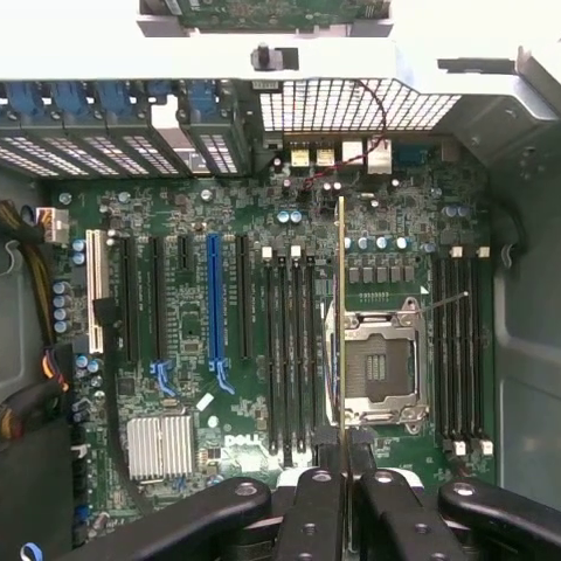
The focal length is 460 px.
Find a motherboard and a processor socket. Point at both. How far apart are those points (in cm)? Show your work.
Motherboard: pixel (219, 271), depth ≈ 32.9 cm
Processor socket: pixel (385, 341), depth ≈ 34.2 cm
Gap in the image plane ≈ 13.1 cm
Depth gap = 34.2 - 32.9 = 1.3 cm
Distance = √(gap in the image plane² + depth gap²) = √(13.1² + 1.3²) = 13.2 cm
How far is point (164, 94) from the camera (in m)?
0.224
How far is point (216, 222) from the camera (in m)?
0.336
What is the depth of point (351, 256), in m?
0.342
